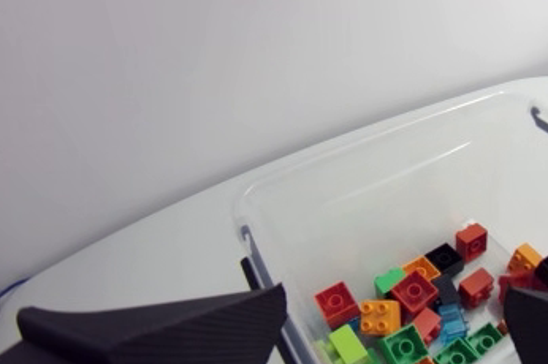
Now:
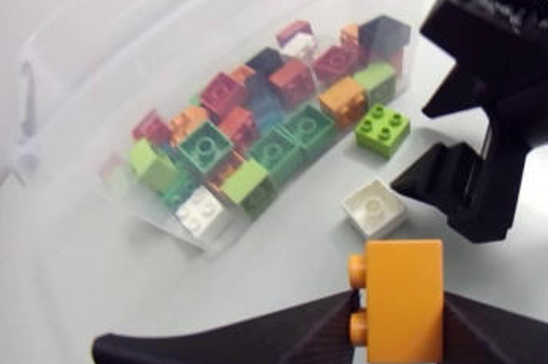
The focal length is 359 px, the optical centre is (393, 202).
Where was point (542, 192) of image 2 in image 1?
out of view
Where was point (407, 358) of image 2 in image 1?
out of view
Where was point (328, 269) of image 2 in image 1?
out of view
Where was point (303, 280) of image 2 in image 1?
out of view
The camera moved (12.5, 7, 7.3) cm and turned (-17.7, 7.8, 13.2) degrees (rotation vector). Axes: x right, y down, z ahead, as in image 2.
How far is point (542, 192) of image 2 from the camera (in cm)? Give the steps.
Same point in image 1: out of view, so can't triangulate
Depth by eye ≈ 25.8 cm
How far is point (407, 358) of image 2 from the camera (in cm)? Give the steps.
Same point in image 1: out of view, so can't triangulate
Depth by eye ≈ 9.1 cm
